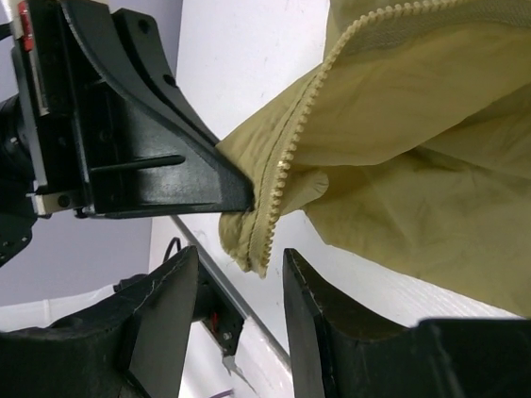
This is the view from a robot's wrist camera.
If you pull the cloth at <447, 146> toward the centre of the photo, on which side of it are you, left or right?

Left.

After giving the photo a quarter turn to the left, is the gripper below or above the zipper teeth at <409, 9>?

Below.

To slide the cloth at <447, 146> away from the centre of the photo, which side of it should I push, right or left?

Left.

